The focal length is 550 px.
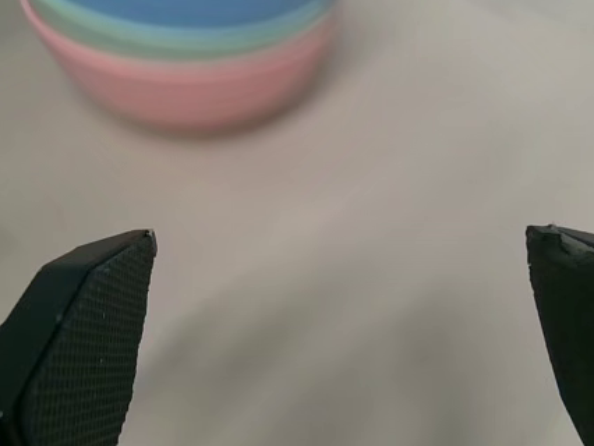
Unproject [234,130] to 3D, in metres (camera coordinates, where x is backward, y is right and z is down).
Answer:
(-0.260, -0.030, -0.044)

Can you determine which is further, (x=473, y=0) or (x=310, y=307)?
(x=473, y=0)

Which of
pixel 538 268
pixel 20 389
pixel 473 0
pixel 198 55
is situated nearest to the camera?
pixel 20 389

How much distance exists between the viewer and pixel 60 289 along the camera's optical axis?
7.2 centimetres

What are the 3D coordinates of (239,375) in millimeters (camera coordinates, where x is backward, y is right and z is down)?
(-188, -19, 51)

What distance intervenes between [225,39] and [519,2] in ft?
0.842

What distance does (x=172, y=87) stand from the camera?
215mm

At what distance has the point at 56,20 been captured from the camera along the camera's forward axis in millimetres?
205

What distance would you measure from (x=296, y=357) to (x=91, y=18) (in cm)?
14.4

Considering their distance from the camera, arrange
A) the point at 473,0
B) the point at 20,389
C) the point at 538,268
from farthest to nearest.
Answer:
the point at 473,0, the point at 538,268, the point at 20,389

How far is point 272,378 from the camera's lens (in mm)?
190

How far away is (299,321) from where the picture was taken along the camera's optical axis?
205 millimetres

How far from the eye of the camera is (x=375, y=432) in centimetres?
18.2

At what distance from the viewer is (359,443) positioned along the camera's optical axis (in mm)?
179

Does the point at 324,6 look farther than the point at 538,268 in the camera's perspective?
Yes

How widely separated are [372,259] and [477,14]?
21.6cm

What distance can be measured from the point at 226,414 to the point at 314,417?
0.094 feet

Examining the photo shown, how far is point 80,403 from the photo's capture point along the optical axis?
0.070 metres

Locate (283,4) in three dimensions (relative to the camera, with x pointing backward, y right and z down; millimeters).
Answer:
(-206, -5, -84)

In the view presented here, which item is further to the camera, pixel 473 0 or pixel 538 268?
pixel 473 0

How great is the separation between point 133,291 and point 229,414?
9.9cm

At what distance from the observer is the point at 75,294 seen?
0.071m

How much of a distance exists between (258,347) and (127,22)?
12.6cm
